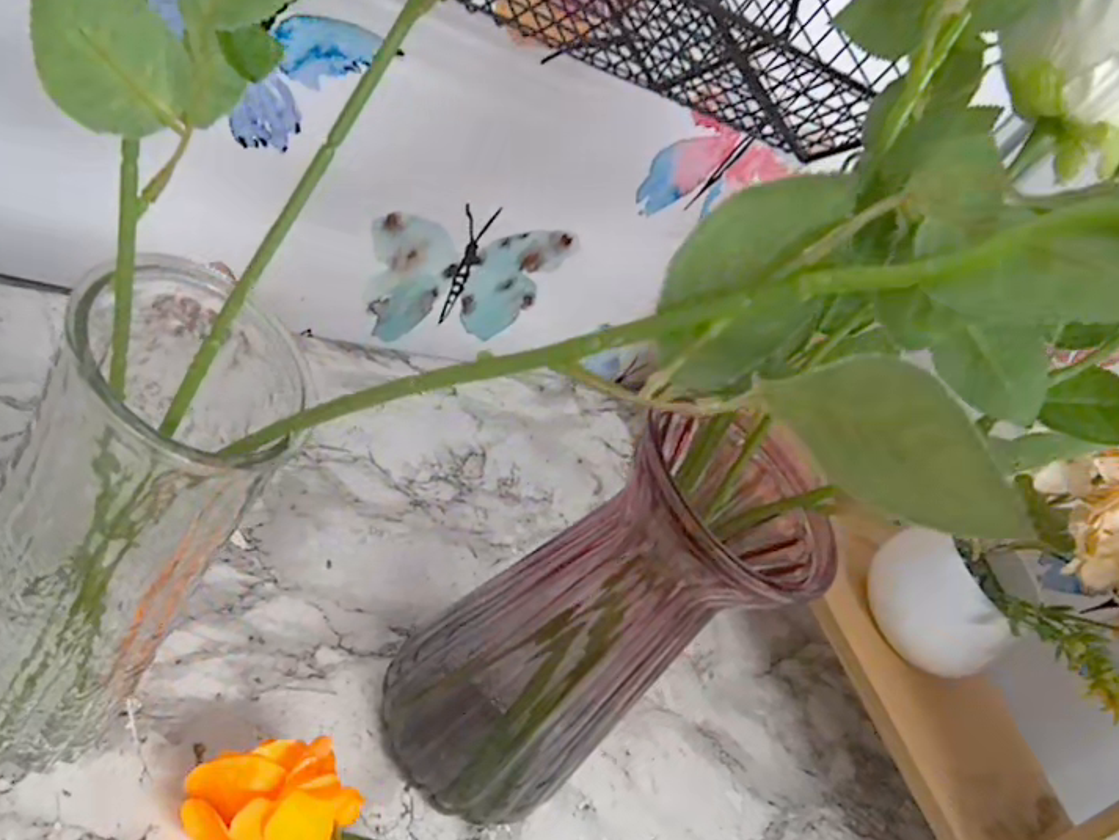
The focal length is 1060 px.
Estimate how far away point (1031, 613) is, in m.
0.65
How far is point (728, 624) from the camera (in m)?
0.74
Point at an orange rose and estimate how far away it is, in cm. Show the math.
Pixel: (269, 804)
Opposite edges: (197, 839), (351, 788)
Apparent size = sqrt((351 - 197)^2 + (839 - 788)^2) = 162 px
Physical size: about 6.6 cm
Distance = focal length * physical size / apparent size = 1060 * 6.6 / 162 = 43.2 cm
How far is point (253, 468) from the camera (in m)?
0.31
